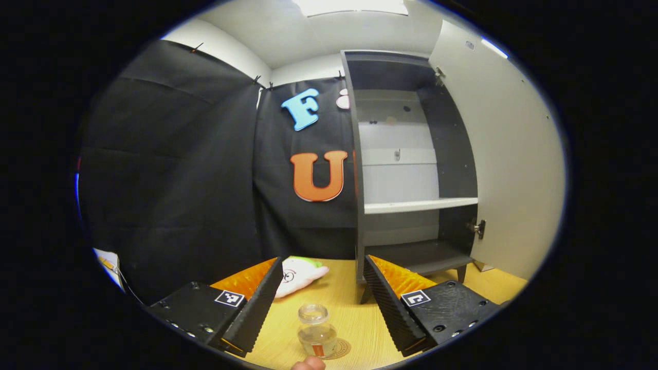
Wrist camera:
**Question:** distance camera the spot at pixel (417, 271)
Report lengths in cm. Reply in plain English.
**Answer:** Somewhere near 31.7 cm.

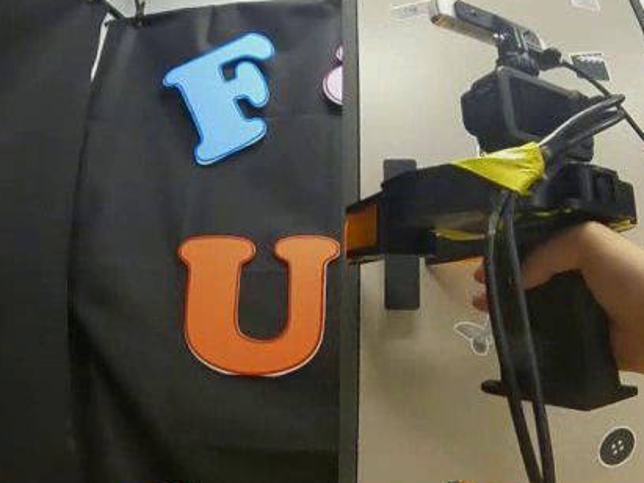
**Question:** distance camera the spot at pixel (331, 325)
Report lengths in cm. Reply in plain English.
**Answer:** Somewhere near 87.1 cm.

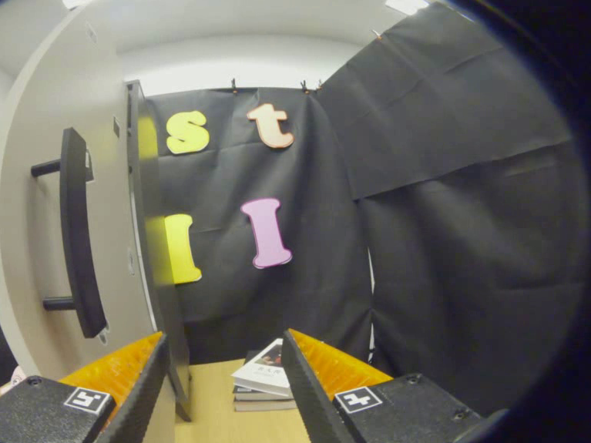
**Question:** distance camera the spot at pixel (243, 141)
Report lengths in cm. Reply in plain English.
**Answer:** Somewhere near 29.4 cm.

